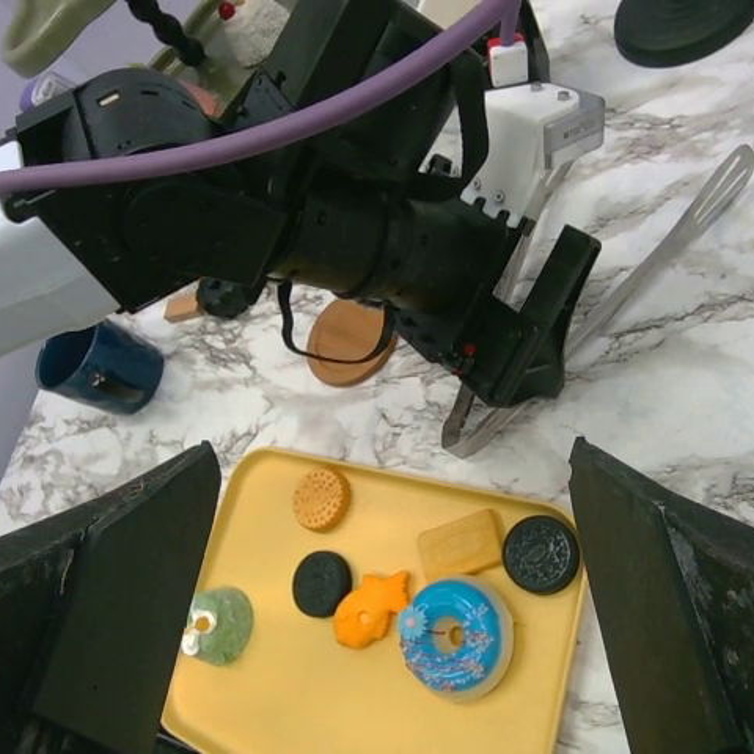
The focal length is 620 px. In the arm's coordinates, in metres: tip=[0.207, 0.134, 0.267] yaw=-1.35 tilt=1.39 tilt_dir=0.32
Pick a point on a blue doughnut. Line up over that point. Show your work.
Blue doughnut: at (453, 635)
Spot straight below the gripper: (626, 599)
Offset right in the picture ≈ -0.100 m
Offset up in the picture ≈ -0.015 m
Picture right, in the arm's axes = (cos(yaw), sin(yaw)) = (cos(-1.35), sin(-1.35)) = (0.219, -0.976)
Picture up, in the arm's axes = (-sin(yaw), cos(yaw)) = (0.976, 0.219)
Move = offset right × picture right + offset up × picture up = -0.100 × (0.219, -0.976) + (-0.015) × (0.976, 0.219) = (-0.037, 0.094) m
New position = tip + move = (0.207, 0.134) + (-0.037, 0.094) = (0.170, 0.228) m
Length of the move = √((-0.037)² + 0.094²) = 0.101 m
Lined up before the move (within 0.02 m)? 0.101 ≥ 0.02, so no
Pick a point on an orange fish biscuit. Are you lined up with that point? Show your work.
Orange fish biscuit: at (368, 610)
Spot straight below the gripper: (626, 599)
Offset right in the picture ≈ -0.163 m
Offset up in the picture ≈ 0.005 m
Picture right, in the arm's axes = (cos(yaw), sin(yaw)) = (cos(-1.35), sin(-1.35)) = (0.219, -0.976)
Picture up, in the arm's axes = (-sin(yaw), cos(yaw)) = (0.976, 0.219)
Move = offset right × picture right + offset up × picture up = -0.163 × (0.219, -0.976) + 0.005 × (0.976, 0.219) = (-0.031, 0.160) m
New position = tip + move = (0.207, 0.134) + (-0.031, 0.160) = (0.176, 0.294) m
Length of the move = √((-0.031)² + 0.160²) = 0.163 m
Lined up (within 0.02 m)? 0.163 ≥ 0.02, so no
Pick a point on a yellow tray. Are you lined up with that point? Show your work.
Yellow tray: at (256, 691)
Spot straight below the gripper: (626, 599)
Offset right in the picture ≈ -0.267 m
Offset up in the picture ≈ -0.042 m
Picture right, in the arm's axes = (cos(yaw), sin(yaw)) = (cos(-1.35), sin(-1.35)) = (0.219, -0.976)
Picture up, in the arm's axes = (-sin(yaw), cos(yaw)) = (0.976, 0.219)
Move = offset right × picture right + offset up × picture up = -0.267 × (0.219, -0.976) + (-0.042) × (0.976, 0.219) = (-0.099, 0.251) m
New position = tip + move = (0.207, 0.134) + (-0.099, 0.251) = (0.108, 0.385) m
Length of the move = √((-0.099)² + 0.251²) = 0.270 m
Lined up (within 0.02 m)? 0.270 ≥ 0.02, so no
